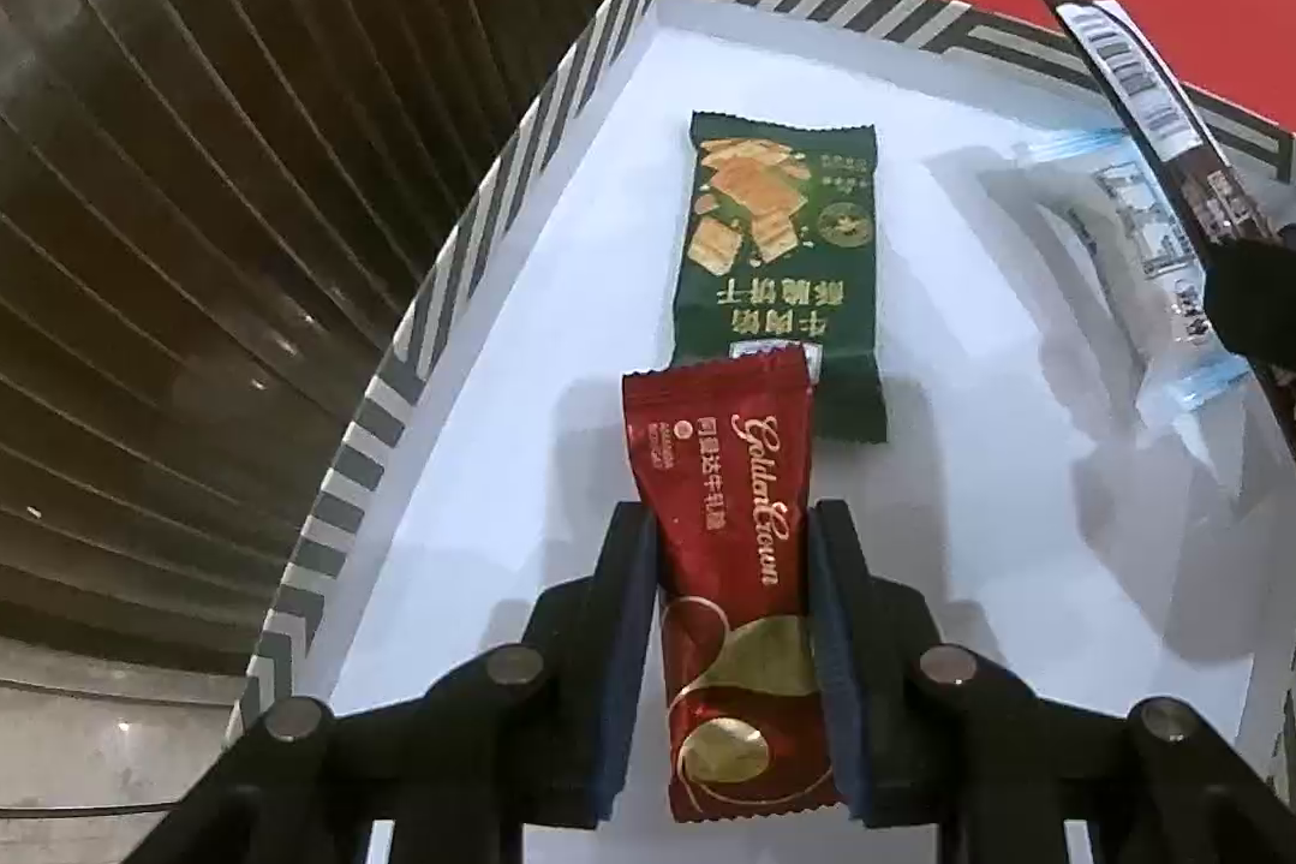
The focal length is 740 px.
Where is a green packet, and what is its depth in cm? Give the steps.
Position in the image: (781, 262)
Endpoints: (679, 275), (875, 279)
Span in pixels = sqrt((875 - 679)^2 + (279 - 275)^2) = 196 px
Real span: about 4.8 cm
Depth = focal length * real span / span in pixels = 740 * 4.8 / 196 = 18.1 cm
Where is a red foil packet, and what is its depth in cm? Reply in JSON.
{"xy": [721, 436], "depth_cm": 12.9}
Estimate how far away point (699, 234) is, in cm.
18.3
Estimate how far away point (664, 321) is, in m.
0.184
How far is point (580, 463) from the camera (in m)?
0.169
